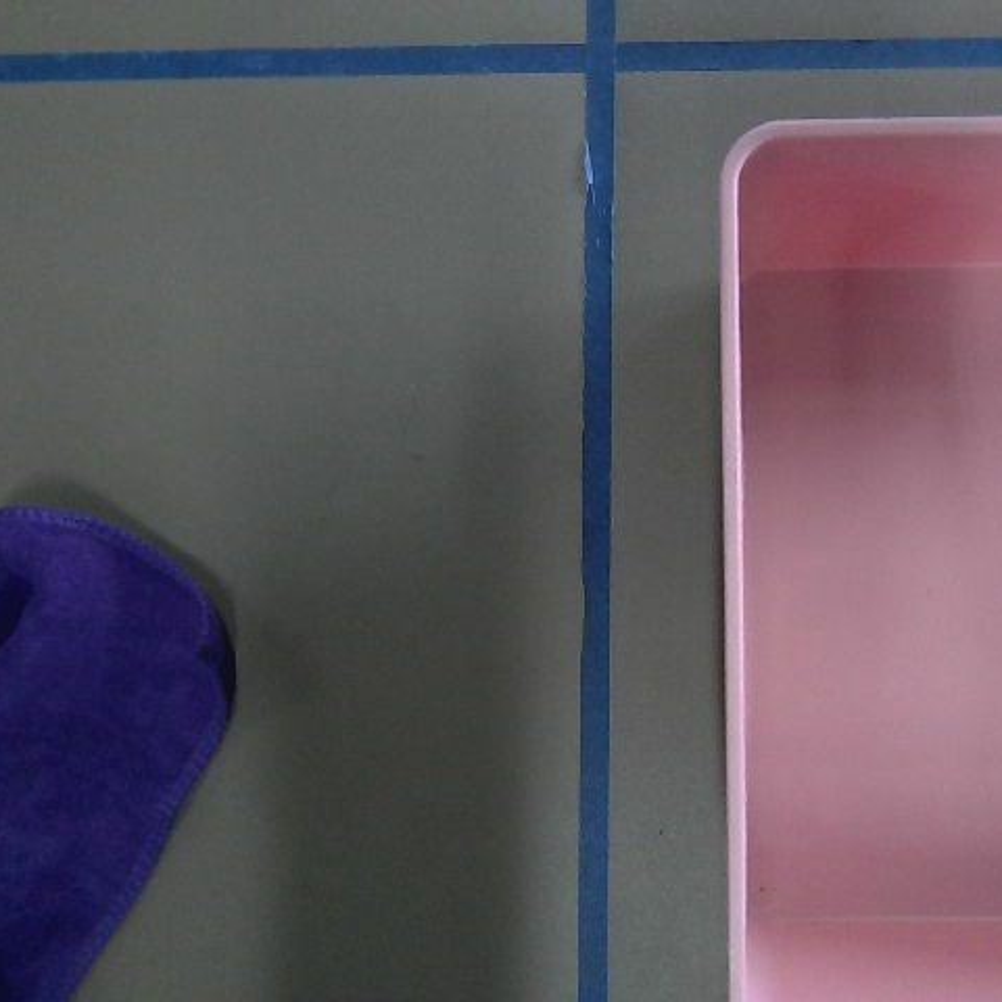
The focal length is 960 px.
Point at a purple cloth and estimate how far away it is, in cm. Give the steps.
Pixel: (94, 658)
Edges: (94, 520), (94, 957)
Size in the image = 957 - 520 = 437 px
Physical size ≈ 15.4 cm
Depth = focal length * physical size / size in the image = 960 * 15.4 / 437 = 33.8 cm
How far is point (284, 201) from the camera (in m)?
0.343
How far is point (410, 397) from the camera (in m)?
0.341
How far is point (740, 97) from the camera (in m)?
0.337
